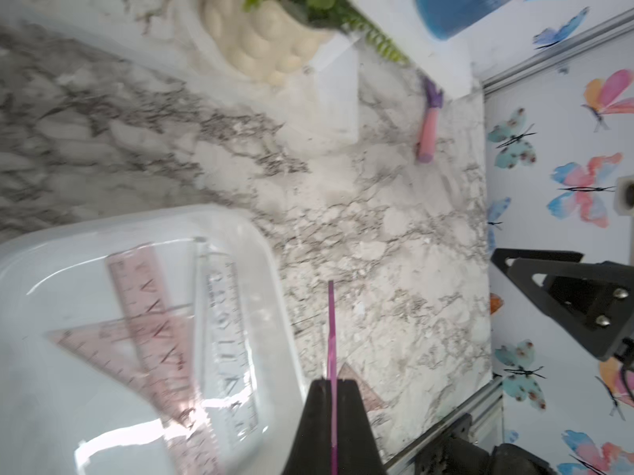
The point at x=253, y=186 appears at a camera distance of 28 cm.
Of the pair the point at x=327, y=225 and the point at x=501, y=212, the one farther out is the point at x=501, y=212.
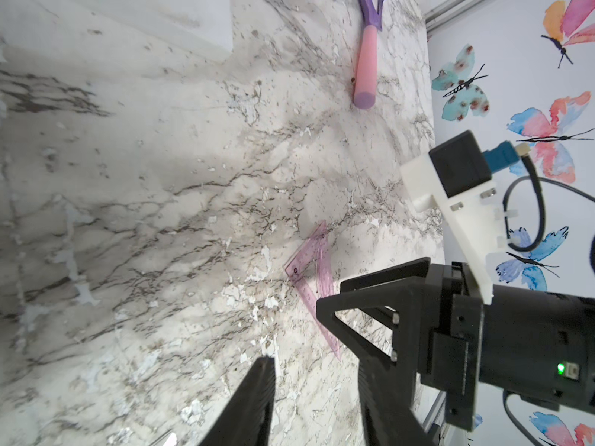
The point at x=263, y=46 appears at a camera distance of 21 cm.
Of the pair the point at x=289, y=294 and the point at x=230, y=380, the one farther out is the point at x=289, y=294.
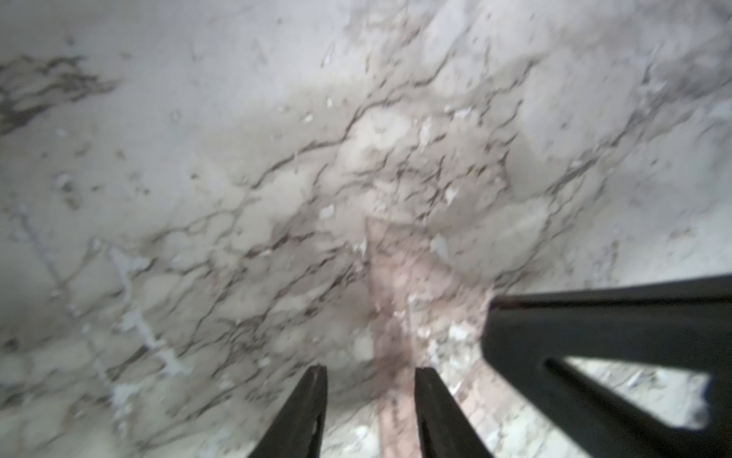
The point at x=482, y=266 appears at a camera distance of 11 cm.
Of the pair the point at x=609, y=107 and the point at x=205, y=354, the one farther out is the point at x=609, y=107.
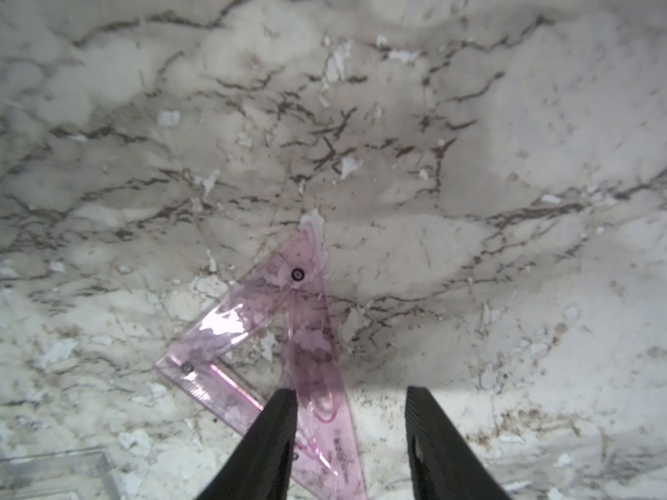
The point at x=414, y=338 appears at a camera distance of 10 cm.
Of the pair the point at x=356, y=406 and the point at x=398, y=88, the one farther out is the point at x=356, y=406.
